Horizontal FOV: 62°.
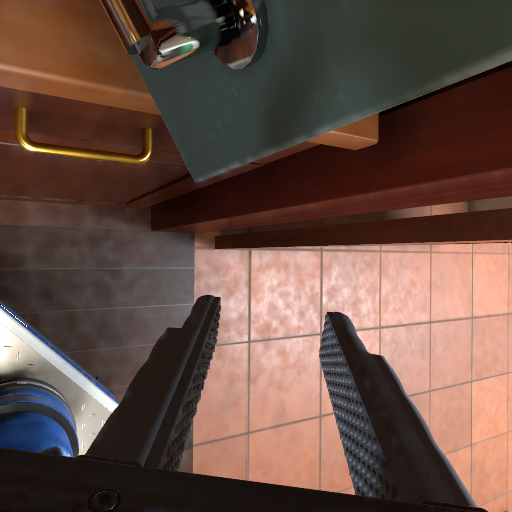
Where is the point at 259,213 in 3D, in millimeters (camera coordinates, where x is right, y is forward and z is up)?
(6, 698, 70)

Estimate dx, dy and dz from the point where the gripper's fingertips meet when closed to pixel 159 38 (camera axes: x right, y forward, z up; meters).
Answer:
(-0.041, -0.056, 0.111)

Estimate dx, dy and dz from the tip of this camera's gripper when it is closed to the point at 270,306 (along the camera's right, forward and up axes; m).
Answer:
(0.042, 1.215, -0.135)

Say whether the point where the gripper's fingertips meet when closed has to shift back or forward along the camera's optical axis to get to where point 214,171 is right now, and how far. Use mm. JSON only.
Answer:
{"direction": "forward", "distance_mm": 53}

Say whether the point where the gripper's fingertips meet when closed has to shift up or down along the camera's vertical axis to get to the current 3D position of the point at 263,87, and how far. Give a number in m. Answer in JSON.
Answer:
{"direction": "up", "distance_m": 0.108}

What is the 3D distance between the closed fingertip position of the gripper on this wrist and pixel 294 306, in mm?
1279

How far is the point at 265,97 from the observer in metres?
0.186

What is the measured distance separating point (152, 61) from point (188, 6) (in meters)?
0.024

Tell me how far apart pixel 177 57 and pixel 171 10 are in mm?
15

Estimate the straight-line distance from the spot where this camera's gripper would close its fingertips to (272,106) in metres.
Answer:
0.102

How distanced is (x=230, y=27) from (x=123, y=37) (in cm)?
4.2

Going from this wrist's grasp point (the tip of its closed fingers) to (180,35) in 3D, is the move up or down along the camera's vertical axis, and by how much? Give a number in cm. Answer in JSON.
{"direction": "up", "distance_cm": 11.4}

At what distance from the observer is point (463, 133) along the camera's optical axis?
14.80 inches

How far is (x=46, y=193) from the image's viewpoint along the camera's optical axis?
0.873 metres

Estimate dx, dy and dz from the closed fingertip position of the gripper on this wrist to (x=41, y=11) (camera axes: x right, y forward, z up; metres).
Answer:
(-0.145, 0.067, 0.192)

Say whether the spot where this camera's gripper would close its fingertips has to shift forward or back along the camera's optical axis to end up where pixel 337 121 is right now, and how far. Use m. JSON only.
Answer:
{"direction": "back", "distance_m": 0.044}

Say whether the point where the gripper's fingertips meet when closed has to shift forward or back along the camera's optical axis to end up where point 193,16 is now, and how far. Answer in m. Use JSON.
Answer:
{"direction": "back", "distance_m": 0.050}

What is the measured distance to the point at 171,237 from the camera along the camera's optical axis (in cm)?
124.7

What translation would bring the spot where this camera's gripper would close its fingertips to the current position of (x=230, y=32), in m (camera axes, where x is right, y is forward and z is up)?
(-0.017, -0.039, 0.122)

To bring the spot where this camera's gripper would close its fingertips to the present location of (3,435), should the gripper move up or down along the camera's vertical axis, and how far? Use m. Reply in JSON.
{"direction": "down", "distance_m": 0.227}
